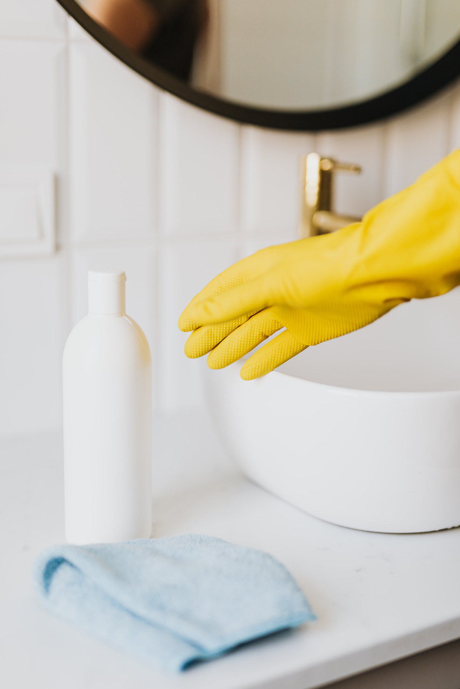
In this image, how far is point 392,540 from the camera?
53 centimetres

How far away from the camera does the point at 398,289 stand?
50 cm

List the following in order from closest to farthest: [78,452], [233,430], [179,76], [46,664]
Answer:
[46,664], [78,452], [233,430], [179,76]

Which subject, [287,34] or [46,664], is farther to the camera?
[287,34]

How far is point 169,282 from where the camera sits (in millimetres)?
819

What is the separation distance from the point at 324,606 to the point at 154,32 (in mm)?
609

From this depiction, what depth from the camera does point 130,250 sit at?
79cm

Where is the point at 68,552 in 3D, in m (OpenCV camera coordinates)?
(-0.10, 0.13, 0.42)

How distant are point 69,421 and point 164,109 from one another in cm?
45

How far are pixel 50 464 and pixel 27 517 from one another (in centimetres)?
12

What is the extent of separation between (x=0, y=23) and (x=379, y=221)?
18.2 inches

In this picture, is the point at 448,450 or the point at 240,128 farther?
the point at 240,128

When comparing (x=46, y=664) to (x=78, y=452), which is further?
(x=78, y=452)

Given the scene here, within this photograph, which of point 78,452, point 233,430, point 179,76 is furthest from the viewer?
point 179,76

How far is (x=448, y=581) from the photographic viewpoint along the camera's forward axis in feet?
1.55

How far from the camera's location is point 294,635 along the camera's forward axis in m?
0.41

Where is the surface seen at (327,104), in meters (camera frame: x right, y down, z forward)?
(0.13, -0.31, 0.83)

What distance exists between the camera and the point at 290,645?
1.30ft

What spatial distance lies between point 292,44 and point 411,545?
61cm

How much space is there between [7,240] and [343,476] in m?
0.45

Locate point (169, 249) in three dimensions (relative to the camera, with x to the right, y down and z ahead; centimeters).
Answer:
(-8, -12, 81)

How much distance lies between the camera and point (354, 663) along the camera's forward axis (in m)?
0.40

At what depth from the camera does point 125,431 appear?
18.7 inches
